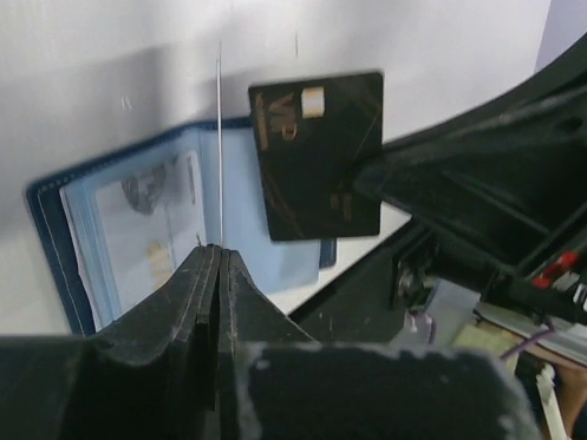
Prompt: Toward the black card located at (317,127): must the white credit card located at (151,214) shift left or right in the frame?
Response: Right

Prompt: The direction from the white credit card located at (151,214) to the black card located at (317,127) in the image: down or up?
Response: Up

Prompt: Could you work out how the wallet located at (119,217) must move to reach the white credit card located at (151,214), in terms of the camera's left/right, up/down and forward/back?
Response: 1.2 cm to the right, 0.1 cm up and 1.0 cm forward

Prompt: Is the black card located at (317,127) too wide to fit in the gripper, which opens to 3 cm?
Response: Yes

